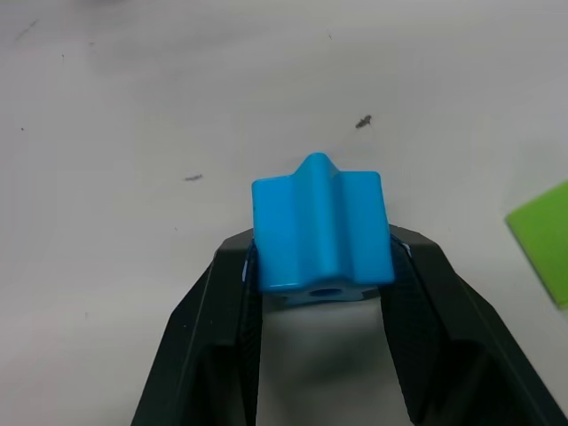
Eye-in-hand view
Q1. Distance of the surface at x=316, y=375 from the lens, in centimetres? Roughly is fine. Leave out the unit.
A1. 8

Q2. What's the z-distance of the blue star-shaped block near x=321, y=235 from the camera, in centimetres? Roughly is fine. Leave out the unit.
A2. 7

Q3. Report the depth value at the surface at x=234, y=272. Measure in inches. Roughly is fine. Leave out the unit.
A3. 3

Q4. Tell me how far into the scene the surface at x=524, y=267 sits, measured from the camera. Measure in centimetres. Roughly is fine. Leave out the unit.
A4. 9

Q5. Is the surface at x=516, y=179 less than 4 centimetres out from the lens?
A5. no

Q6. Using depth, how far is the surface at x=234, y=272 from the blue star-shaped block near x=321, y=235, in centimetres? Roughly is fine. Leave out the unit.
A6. 2

